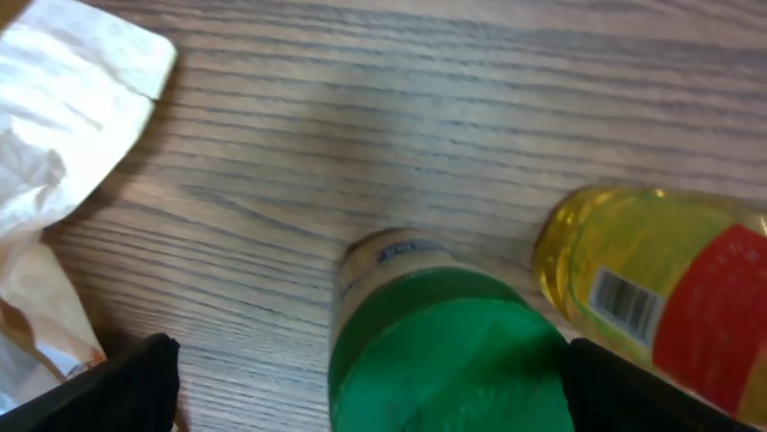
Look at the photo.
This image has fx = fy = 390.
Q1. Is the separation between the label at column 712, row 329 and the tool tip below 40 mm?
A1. No

